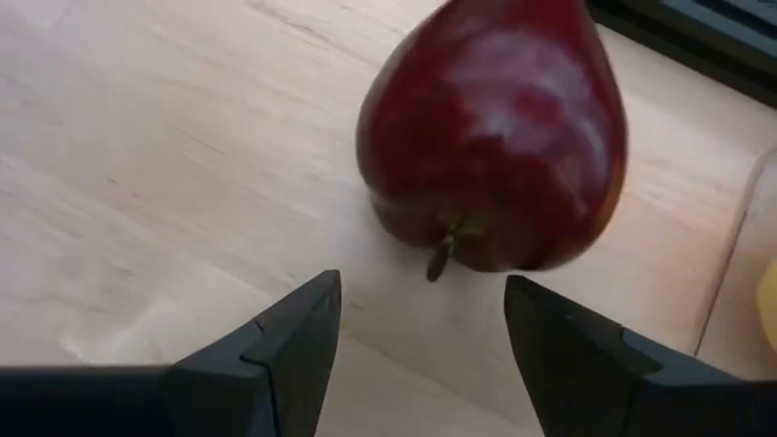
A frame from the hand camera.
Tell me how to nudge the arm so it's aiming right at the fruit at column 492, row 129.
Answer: Right by 0.4 inches and up by 1.7 inches.
